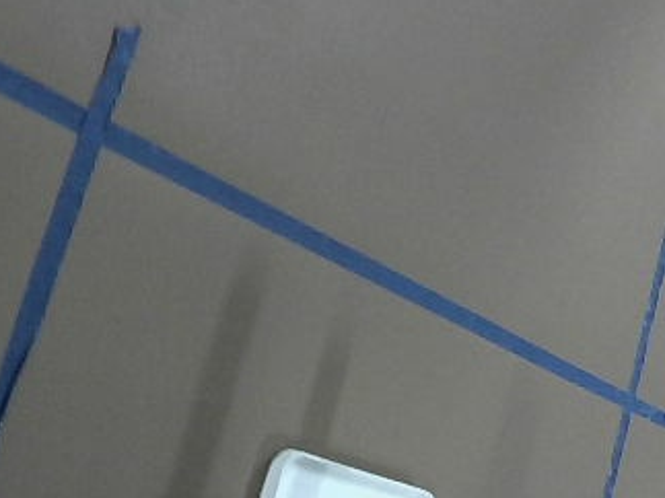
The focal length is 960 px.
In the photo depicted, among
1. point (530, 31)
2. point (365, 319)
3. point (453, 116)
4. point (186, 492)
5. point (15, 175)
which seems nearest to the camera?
point (15, 175)

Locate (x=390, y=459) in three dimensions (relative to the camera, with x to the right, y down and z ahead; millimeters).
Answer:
(28, 103, 465)

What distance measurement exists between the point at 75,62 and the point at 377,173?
16.0 centimetres

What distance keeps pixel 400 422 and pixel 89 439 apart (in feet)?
0.562

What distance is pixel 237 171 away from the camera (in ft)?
1.294

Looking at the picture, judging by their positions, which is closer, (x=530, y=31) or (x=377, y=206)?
(x=377, y=206)

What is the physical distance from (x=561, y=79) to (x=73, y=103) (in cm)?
30.1

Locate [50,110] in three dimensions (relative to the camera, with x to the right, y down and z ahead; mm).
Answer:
(-100, -49, 336)

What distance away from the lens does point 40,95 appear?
333mm

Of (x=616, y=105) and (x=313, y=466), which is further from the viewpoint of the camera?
(x=616, y=105)

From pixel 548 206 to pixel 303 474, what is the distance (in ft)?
0.711

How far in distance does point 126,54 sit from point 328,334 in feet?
0.508

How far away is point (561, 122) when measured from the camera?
0.546 m

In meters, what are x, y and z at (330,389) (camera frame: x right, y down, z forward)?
(-0.001, 0.064, 0.436)

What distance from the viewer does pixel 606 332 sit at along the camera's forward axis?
0.590 metres

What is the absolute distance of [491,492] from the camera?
1.708 feet

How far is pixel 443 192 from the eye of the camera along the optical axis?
1.582 ft

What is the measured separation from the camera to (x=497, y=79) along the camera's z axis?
505mm

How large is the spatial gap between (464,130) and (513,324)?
111 mm

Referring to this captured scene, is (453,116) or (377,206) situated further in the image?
(453,116)

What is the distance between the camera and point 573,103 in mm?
554

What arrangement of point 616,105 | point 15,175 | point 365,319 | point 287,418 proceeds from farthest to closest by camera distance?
point 616,105 > point 365,319 > point 287,418 > point 15,175

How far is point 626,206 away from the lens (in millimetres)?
597
